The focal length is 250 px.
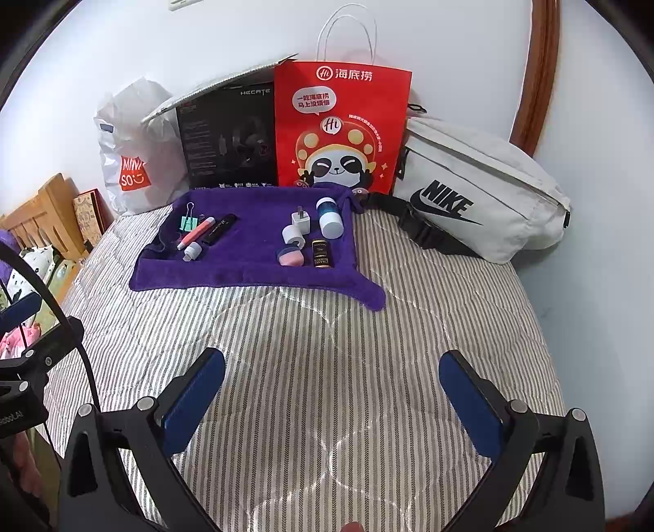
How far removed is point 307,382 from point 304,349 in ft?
0.14

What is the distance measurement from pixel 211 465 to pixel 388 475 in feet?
0.59

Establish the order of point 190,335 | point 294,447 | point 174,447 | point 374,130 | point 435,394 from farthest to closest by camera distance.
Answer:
1. point 374,130
2. point 190,335
3. point 435,394
4. point 294,447
5. point 174,447

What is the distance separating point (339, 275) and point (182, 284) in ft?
0.76

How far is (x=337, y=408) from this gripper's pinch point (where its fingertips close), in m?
0.15

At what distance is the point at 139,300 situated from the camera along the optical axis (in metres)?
0.30

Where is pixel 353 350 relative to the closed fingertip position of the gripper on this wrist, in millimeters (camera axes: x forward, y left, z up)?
(155, -23, -49)

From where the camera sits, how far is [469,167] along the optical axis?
341mm

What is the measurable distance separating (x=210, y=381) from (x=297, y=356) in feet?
0.63

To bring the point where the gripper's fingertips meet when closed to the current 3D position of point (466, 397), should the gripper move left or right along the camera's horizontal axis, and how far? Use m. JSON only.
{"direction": "right", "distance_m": 0.050}

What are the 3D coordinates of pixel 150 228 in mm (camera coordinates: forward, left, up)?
(423, 387, 105)

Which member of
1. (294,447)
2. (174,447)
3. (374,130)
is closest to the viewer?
(174,447)

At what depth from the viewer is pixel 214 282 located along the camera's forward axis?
0.33 metres

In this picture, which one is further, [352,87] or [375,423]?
[352,87]

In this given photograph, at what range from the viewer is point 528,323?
0.32 metres

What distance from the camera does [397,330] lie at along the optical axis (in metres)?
0.30

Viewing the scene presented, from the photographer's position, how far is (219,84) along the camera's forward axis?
26.0 centimetres

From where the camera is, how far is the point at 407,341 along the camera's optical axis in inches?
11.55

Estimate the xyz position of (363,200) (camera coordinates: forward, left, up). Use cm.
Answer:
(46.1, -5.9, 14.8)

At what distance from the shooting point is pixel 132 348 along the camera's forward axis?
25.4 centimetres

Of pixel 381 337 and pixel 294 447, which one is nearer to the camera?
pixel 294 447

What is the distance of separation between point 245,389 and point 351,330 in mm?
145

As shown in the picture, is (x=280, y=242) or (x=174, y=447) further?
(x=280, y=242)

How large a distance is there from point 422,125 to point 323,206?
23.1 cm

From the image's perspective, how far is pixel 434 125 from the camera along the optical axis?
1.152ft

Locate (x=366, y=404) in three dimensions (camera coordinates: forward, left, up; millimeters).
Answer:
(242, -36, -135)

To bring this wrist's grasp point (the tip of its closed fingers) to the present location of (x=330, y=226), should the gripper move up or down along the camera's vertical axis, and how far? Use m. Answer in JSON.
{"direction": "up", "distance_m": 0.117}
